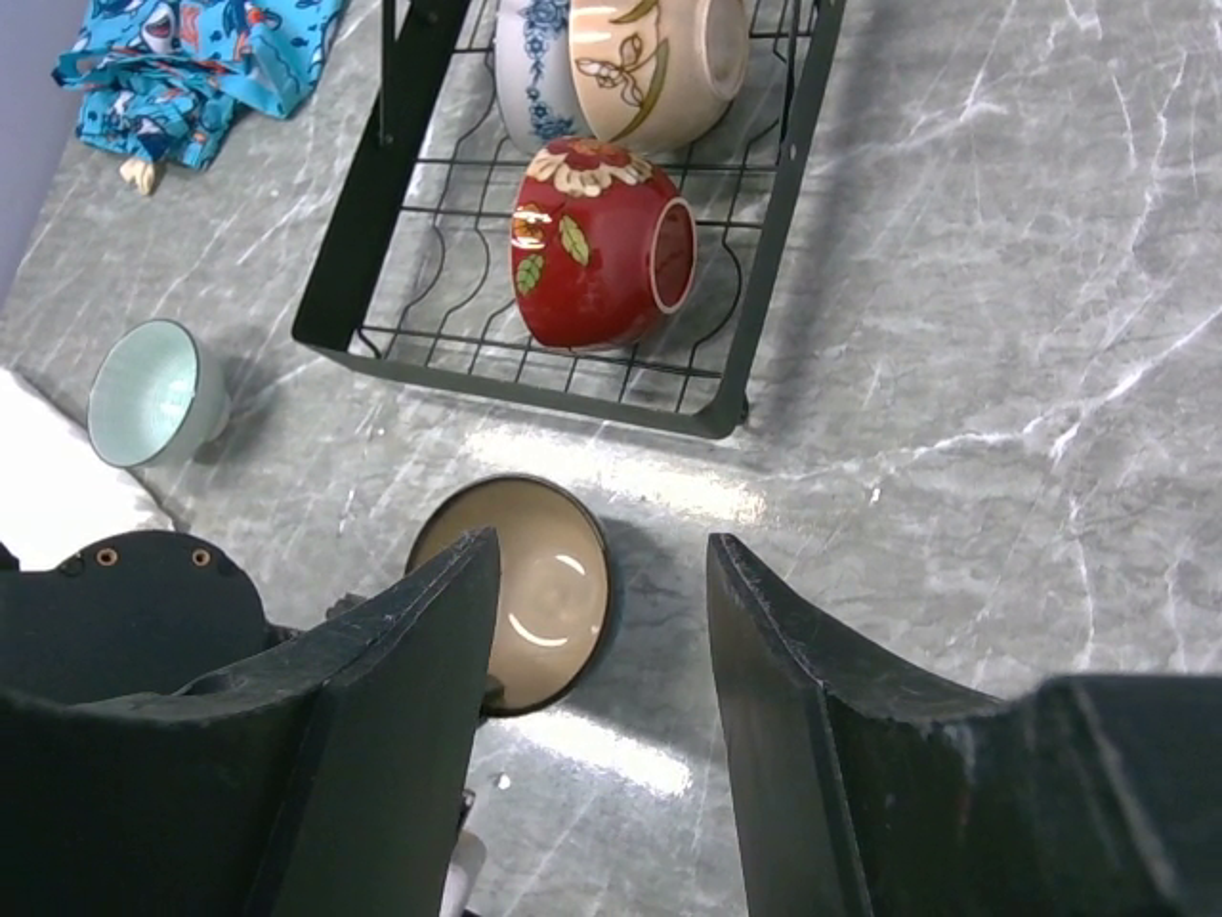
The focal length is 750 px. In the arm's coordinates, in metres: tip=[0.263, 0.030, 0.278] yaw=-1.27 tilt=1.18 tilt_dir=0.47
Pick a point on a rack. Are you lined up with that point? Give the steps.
Rack: pixel (409, 295)
Going straight down, the gripper lands at: (812, 618)
Gap right in the picture ≈ -0.270 m
Gap up in the picture ≈ 0.233 m
Picture right, in the arm's axes = (cos(yaw), sin(yaw)) = (cos(-1.27), sin(-1.27)) = (0.296, -0.955)
Picture up, in the arm's axes = (-sin(yaw), cos(yaw)) = (0.955, 0.296)
Move = gap right × picture right + gap up × picture up = -0.270 × (0.296, -0.955) + 0.233 × (0.955, 0.296) = (0.143, 0.327) m
Target = tip + move = (0.263, 0.030) + (0.143, 0.327) = (0.406, 0.357) m
Distance to move = √(0.143² + 0.327²) = 0.357 m
Lined up (within 0.02 m)? 0.357 ≥ 0.02, so no
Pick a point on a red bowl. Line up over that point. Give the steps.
Red bowl: pixel (604, 228)
Going straight down, the gripper lands at: (812, 618)
Gap right in the picture ≈ -0.068 m
Gap up in the picture ≈ 0.177 m
Picture right, in the arm's axes = (cos(yaw), sin(yaw)) = (cos(-1.27), sin(-1.27)) = (0.296, -0.955)
Picture up, in the arm's axes = (-sin(yaw), cos(yaw)) = (0.955, 0.296)
Move = gap right × picture right + gap up × picture up = -0.068 × (0.296, -0.955) + 0.177 × (0.955, 0.296) = (0.149, 0.117) m
Target = tip + move = (0.263, 0.030) + (0.149, 0.117) = (0.412, 0.147) m
Distance to move = √(0.149² + 0.117²) = 0.189 m
Lined up to begin with (within 0.02 m)? 0.189 ≥ 0.02, so no
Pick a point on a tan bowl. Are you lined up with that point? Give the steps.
Tan bowl: pixel (659, 65)
Going straight down, the gripper lands at: (812, 618)
Gap right in the picture ≈ -0.043 m
Gap up in the picture ≈ 0.273 m
Picture right, in the arm's axes = (cos(yaw), sin(yaw)) = (cos(-1.27), sin(-1.27)) = (0.296, -0.955)
Picture up, in the arm's axes = (-sin(yaw), cos(yaw)) = (0.955, 0.296)
Move = gap right × picture right + gap up × picture up = -0.043 × (0.296, -0.955) + 0.273 × (0.955, 0.296) = (0.248, 0.122) m
Target = tip + move = (0.263, 0.030) + (0.248, 0.122) = (0.511, 0.152) m
Distance to move = √(0.248² + 0.122²) = 0.276 m
Lined up (within 0.02 m)? 0.276 ≥ 0.02, so no
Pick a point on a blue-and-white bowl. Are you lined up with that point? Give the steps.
Blue-and-white bowl: pixel (537, 96)
Going straight down, the gripper lands at: (812, 618)
Gap right in the picture ≈ -0.118 m
Gap up in the picture ≈ 0.284 m
Picture right, in the arm's axes = (cos(yaw), sin(yaw)) = (cos(-1.27), sin(-1.27)) = (0.296, -0.955)
Picture up, in the arm's axes = (-sin(yaw), cos(yaw)) = (0.955, 0.296)
Move = gap right × picture right + gap up × picture up = -0.118 × (0.296, -0.955) + 0.284 × (0.955, 0.296) = (0.236, 0.197) m
Target = tip + move = (0.263, 0.030) + (0.236, 0.197) = (0.499, 0.227) m
Distance to move = √(0.236² + 0.197²) = 0.307 m
Lined up (within 0.02 m)? 0.307 ≥ 0.02, so no
